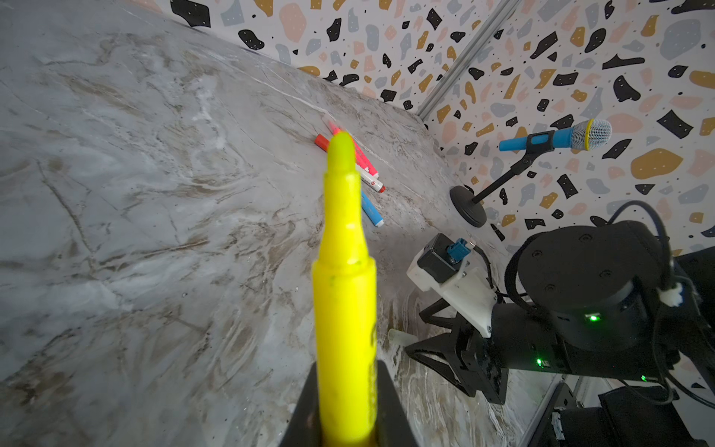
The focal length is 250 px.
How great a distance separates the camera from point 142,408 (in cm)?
16.8

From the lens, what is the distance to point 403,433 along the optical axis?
2.25 inches

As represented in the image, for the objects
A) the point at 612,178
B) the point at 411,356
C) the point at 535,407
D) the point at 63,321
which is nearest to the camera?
the point at 63,321

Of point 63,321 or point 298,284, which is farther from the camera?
point 298,284

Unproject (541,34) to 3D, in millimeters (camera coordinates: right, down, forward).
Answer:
(455, -449, 609)

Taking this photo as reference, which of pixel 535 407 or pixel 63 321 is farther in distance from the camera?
pixel 535 407

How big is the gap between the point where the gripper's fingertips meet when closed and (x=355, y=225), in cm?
6.7

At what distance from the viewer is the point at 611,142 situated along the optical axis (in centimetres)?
54.6

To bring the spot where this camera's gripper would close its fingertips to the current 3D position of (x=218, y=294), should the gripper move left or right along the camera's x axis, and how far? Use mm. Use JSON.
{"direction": "left", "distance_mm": 123}

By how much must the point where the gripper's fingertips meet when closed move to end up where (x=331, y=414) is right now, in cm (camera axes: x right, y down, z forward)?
(-0.5, -1.2, -3.9)

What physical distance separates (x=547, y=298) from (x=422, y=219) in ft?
1.120

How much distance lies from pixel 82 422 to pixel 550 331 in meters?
0.335

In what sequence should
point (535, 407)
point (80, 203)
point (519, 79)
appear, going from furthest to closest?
point (519, 79) > point (535, 407) > point (80, 203)

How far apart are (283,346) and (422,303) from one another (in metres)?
0.215

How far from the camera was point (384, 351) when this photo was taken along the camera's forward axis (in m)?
0.294

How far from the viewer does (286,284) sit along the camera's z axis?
0.270 metres

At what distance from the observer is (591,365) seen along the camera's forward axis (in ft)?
0.620

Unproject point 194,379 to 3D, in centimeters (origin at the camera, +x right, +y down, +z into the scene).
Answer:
(-12.0, 10.4, 19.0)

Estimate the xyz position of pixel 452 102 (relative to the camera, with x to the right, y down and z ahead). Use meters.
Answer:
(0.310, -0.382, 0.790)

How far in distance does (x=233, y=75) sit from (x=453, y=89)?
65.6cm

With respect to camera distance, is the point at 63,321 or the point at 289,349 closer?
the point at 63,321

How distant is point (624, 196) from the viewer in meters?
0.541

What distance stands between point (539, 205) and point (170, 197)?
77.9cm

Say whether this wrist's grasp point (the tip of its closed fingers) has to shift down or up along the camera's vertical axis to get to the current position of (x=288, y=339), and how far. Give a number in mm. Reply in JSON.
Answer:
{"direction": "down", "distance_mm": 46}

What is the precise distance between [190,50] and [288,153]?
205 millimetres

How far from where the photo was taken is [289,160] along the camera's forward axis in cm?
37.3

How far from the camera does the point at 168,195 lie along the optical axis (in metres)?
0.249
